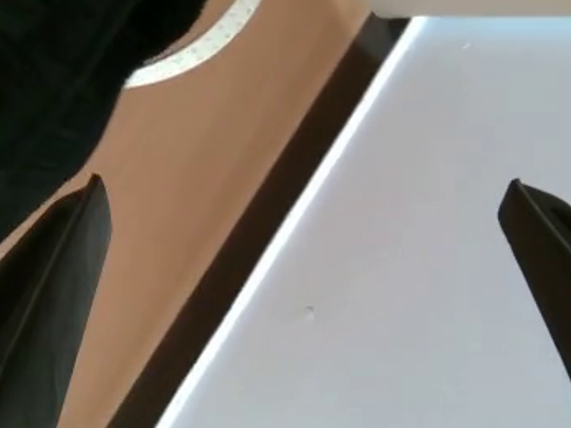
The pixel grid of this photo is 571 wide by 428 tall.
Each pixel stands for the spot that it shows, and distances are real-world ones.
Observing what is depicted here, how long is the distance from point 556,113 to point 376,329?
30.5cm

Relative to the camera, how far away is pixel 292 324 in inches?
26.55

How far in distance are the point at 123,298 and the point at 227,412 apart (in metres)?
0.211

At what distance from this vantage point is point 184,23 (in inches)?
10.95

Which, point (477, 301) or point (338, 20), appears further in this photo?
point (338, 20)

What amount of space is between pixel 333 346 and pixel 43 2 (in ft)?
1.563

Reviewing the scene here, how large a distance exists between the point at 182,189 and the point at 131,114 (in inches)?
5.04

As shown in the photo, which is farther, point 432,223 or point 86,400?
point 86,400

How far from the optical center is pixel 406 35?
0.818 meters

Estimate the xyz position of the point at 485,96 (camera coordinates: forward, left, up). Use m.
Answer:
(0.667, -0.243, 0.142)

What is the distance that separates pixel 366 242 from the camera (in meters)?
0.668

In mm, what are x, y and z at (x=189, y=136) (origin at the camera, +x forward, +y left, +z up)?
(740, 130, 106)

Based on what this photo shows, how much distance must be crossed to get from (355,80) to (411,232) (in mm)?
304

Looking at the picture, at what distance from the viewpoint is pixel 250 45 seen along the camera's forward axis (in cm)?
76.3

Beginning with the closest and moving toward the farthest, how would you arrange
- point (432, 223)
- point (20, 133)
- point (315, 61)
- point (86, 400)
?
point (20, 133)
point (432, 223)
point (86, 400)
point (315, 61)

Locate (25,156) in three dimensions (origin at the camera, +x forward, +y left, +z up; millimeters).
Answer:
(275, 133, 30)

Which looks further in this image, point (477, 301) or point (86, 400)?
point (86, 400)

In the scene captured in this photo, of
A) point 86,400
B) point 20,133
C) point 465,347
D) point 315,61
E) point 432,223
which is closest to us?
point 20,133

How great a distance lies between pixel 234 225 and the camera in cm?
82.5

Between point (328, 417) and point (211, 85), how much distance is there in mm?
451

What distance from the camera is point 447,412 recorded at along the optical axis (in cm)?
50.8

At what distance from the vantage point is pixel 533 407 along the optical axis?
0.465 metres

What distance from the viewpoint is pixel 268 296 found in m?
0.724
